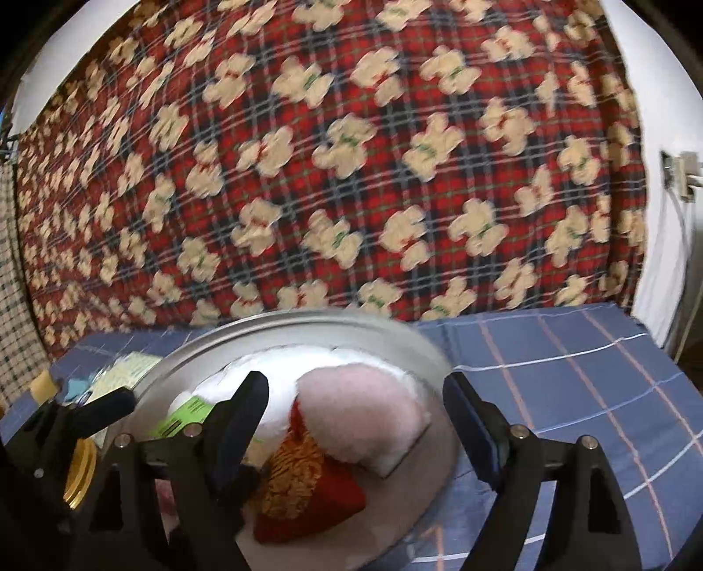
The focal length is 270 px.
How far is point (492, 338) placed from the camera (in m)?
0.301

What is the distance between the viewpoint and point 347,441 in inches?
4.91

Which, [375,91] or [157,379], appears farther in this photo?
[375,91]

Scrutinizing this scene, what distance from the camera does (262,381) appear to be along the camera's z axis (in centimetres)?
10.8

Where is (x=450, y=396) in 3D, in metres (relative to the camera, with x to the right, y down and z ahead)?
(0.040, 0.039, 0.103)

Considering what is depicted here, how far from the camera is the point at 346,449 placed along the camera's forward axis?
0.409 feet

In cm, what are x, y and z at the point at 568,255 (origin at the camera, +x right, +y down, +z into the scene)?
(31.4, -6.9, 30.0)

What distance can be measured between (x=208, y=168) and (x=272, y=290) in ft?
0.640

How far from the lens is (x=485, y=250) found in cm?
31.8

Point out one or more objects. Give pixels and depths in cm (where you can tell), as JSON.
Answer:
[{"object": "round silver tray", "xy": [273, 325], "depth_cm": 29.2}, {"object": "green tissue pack", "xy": [184, 415], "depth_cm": 13.9}, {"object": "gold-lidded jar", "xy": [81, 470]}]

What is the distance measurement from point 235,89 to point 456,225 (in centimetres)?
33.4

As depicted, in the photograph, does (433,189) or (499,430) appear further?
(433,189)

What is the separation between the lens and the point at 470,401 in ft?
0.286

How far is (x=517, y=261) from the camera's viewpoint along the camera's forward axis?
316 millimetres

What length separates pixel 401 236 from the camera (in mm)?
328

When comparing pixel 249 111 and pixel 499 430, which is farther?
pixel 249 111

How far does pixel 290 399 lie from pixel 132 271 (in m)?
0.382

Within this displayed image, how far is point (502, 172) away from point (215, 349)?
0.397m
